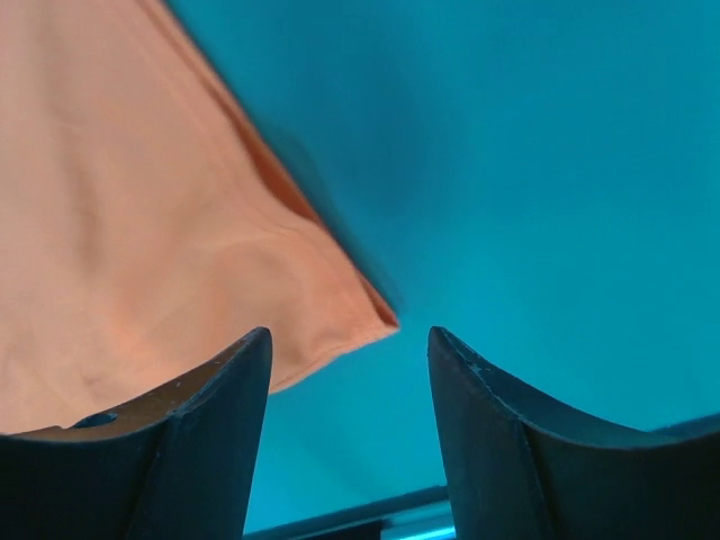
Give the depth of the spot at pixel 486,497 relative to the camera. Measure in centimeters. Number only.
8.4
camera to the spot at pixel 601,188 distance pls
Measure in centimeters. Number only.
16.9
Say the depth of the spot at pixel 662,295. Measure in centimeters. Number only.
18.8
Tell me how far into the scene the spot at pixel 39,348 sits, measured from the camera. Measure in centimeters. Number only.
24.3
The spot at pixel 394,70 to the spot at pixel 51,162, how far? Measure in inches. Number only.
5.9
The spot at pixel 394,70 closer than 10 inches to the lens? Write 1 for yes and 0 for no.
1
